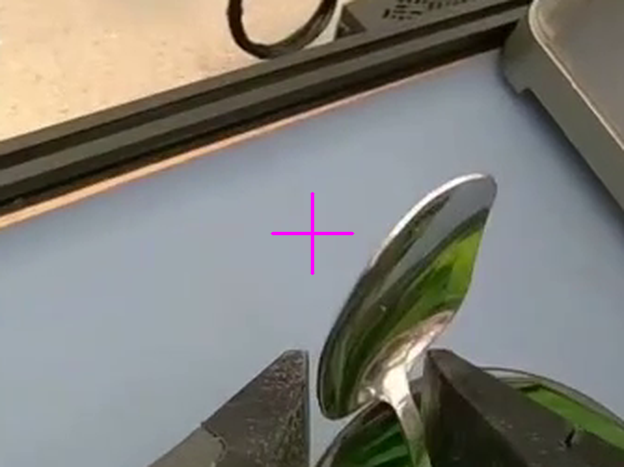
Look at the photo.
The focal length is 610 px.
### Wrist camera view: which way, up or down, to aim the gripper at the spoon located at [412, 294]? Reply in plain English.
From the wrist cam's viewpoint, getting the tool on the spoon located at [412, 294] means going up.

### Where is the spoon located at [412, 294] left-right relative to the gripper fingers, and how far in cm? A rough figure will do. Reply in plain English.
Lining my fingers up with the spoon located at [412, 294] takes a sideways move of 1 centimeter right.

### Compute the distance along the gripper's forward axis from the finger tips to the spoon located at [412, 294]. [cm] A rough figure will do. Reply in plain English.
Along the gripper's pointing direction, the spoon located at [412, 294] lies ahead of the fingertips by 1 centimeter.

